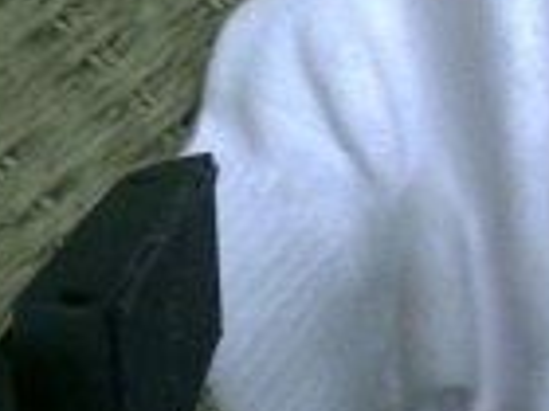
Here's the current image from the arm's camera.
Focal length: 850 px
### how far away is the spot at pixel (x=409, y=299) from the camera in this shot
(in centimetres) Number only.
13.2

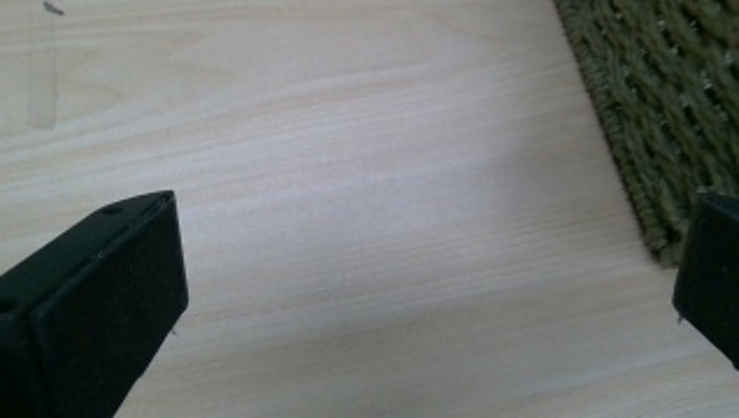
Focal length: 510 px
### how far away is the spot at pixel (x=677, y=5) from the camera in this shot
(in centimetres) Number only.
13.7

